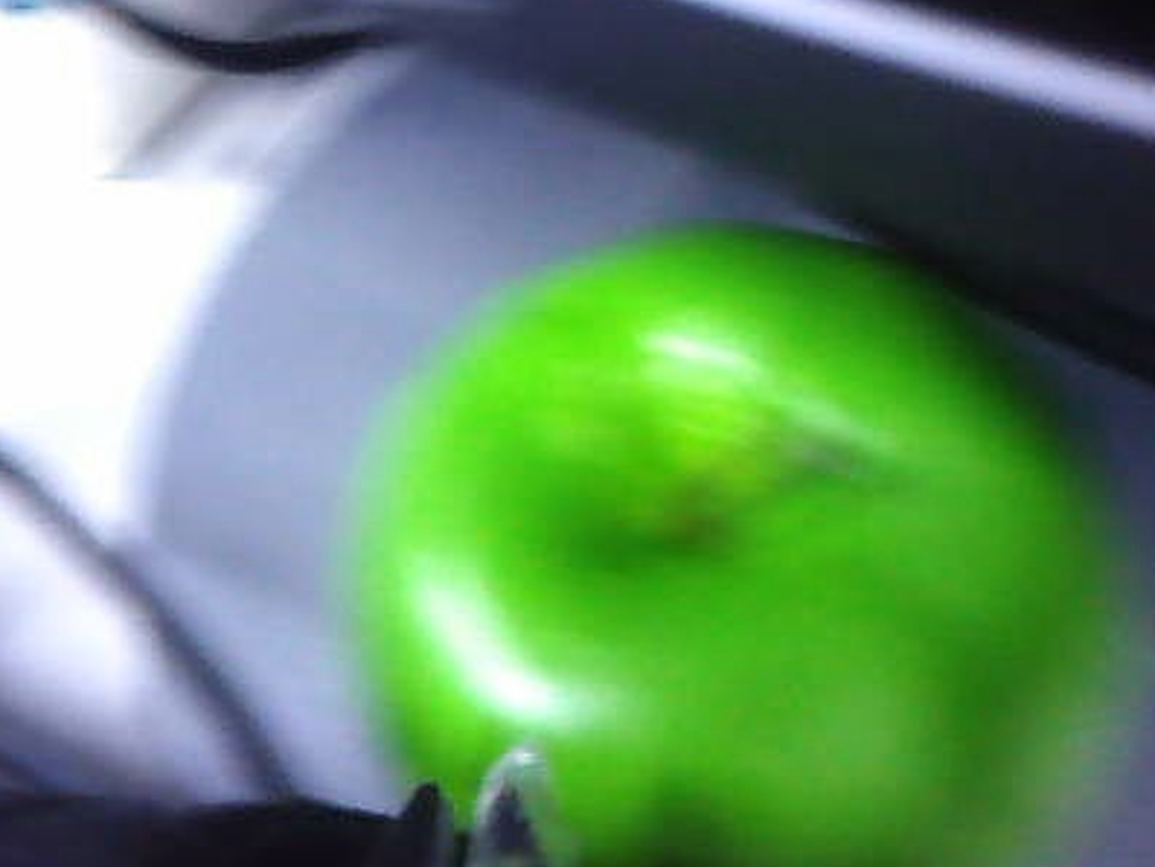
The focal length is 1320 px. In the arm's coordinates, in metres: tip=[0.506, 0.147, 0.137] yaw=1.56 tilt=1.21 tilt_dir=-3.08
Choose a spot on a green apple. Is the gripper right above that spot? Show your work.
Green apple: pixel (734, 568)
Where the gripper would land: below the picture
Offset right in the picture ≈ 0.019 m
Offset up in the picture ≈ 0.022 m
Picture right, in the arm's axes = (cos(yaw), sin(yaw)) = (cos(1.56), sin(1.56)) = (0.011, 1.000)
Picture up, in the arm's axes = (-sin(yaw), cos(yaw)) = (-1.000, 0.011)
Move = offset right · picture right + offset up · picture up = 0.019 · (0.011, 1.000) + 0.022 · (-1.000, 0.011) = (-0.022, 0.019) m
Goal = tip + move = (0.506, 0.147) + (-0.022, 0.019) = (0.484, 0.166) m
Length of the move = √((-0.022)² + 0.019²) = 0.029 m
Lined up (within 0.02 m)? 0.029 ≥ 0.02, so no
